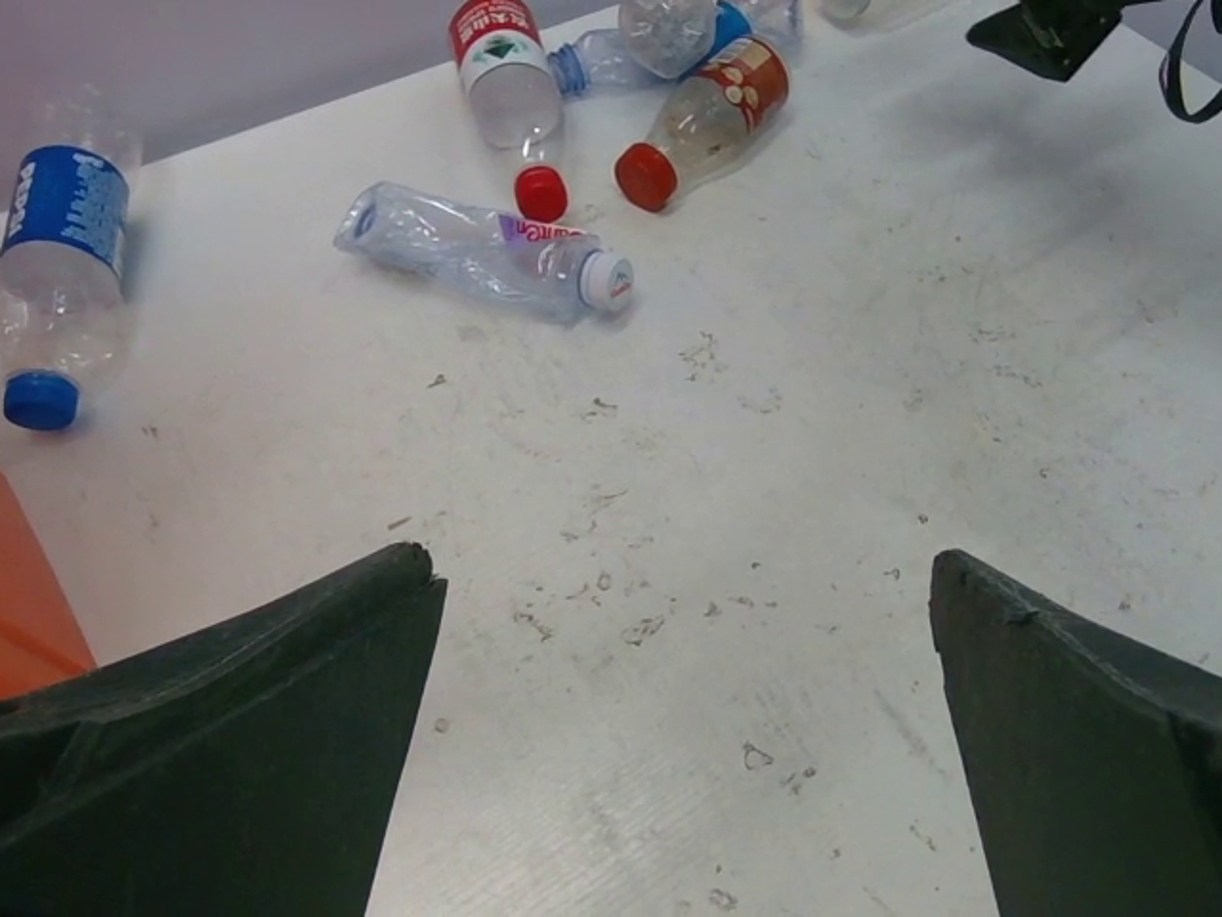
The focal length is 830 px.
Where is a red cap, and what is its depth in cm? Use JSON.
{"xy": [648, 176], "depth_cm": 53.0}
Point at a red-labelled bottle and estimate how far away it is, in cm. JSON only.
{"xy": [720, 106], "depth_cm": 54.4}
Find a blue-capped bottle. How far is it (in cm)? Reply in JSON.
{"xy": [62, 319], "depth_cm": 45.2}
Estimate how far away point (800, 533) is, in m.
0.430
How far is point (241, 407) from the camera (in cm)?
45.8
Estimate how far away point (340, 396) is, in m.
0.465
